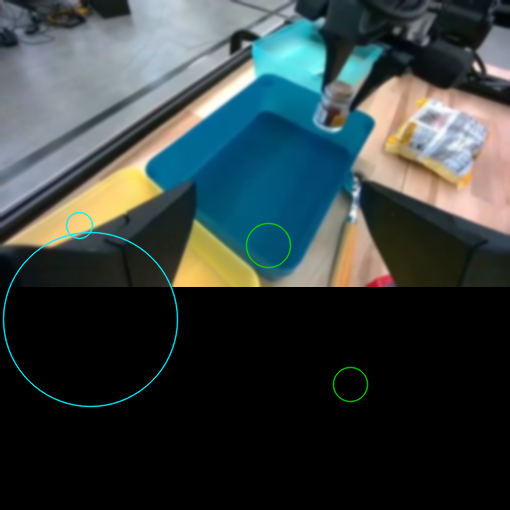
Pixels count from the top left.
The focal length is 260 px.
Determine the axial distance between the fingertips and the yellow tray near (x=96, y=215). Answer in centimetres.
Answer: 12.8 centimeters
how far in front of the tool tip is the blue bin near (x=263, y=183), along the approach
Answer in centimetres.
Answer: 21.6 centimeters
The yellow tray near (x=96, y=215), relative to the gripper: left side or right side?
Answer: Left
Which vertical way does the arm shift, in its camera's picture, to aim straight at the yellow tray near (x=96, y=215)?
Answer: Down
